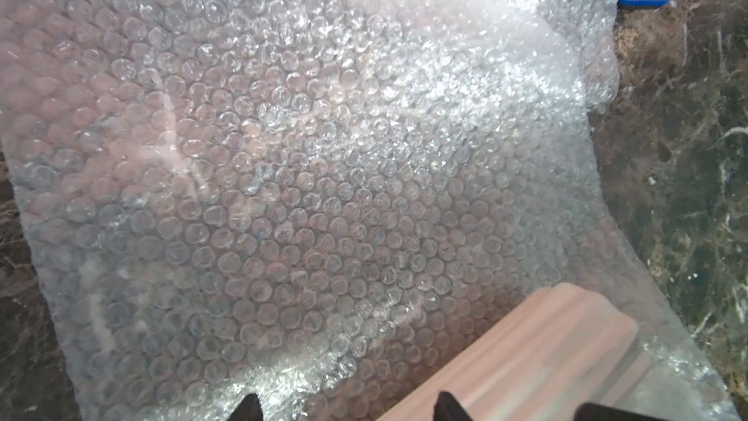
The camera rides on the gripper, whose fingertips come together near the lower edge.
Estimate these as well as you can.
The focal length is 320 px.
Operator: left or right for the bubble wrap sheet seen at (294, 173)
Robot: left
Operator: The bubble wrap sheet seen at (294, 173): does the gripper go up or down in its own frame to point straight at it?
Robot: up
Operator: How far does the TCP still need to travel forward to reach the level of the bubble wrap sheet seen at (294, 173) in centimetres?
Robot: 9.5
